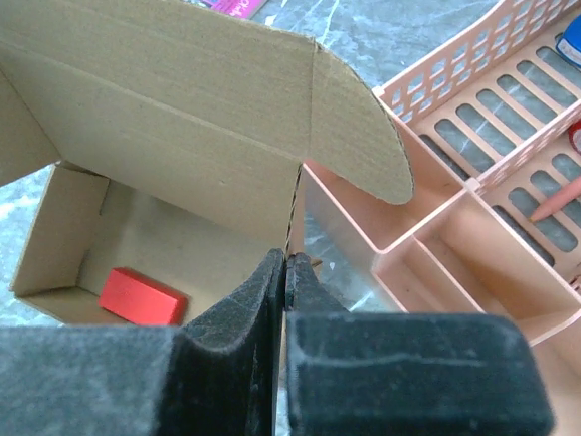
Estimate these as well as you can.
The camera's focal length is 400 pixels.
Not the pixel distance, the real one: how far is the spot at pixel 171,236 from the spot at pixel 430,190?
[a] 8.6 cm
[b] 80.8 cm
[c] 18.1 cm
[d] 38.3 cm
[c] 18.1 cm

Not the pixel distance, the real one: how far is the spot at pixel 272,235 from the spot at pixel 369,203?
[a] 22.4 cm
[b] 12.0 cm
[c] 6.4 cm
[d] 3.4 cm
[b] 12.0 cm

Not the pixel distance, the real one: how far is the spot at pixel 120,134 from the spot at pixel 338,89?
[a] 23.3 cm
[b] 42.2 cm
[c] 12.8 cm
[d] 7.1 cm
[c] 12.8 cm

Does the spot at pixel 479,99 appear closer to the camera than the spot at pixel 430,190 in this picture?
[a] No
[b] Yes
[a] No

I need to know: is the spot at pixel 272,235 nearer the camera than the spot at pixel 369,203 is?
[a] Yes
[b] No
[a] Yes

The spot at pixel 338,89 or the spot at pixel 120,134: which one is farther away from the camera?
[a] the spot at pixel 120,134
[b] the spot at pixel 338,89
[a] the spot at pixel 120,134

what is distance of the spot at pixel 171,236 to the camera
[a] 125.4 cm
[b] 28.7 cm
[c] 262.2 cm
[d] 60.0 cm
[b] 28.7 cm

